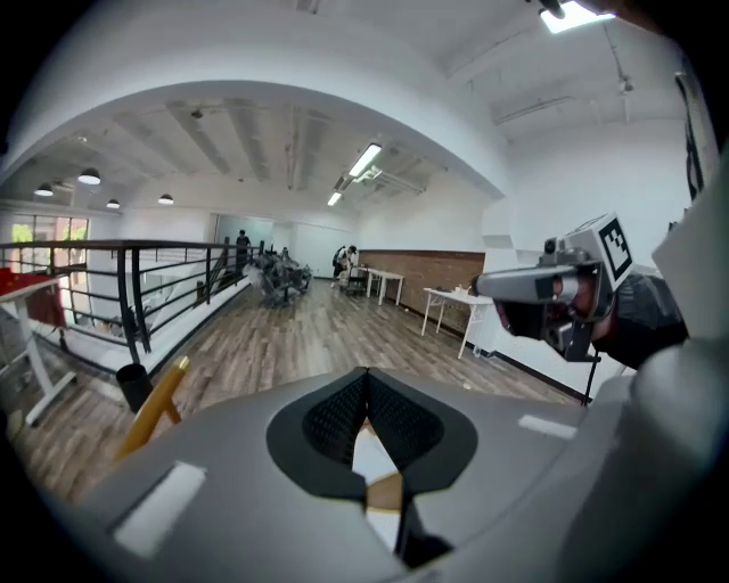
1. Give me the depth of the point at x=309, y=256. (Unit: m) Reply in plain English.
Seen from the camera, the point at x=309, y=256 lies at a depth of 5.620m.
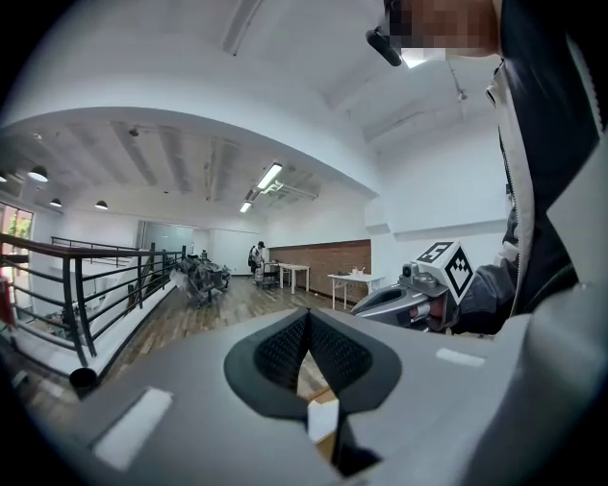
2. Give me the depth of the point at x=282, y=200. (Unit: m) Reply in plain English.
Seen from the camera, the point at x=282, y=200 lies at a depth of 5.117m.
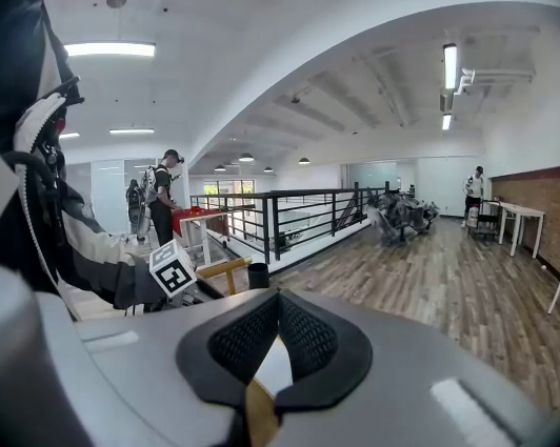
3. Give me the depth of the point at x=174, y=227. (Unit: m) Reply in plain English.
Seen from the camera, the point at x=174, y=227 lies at a depth of 1.839m.
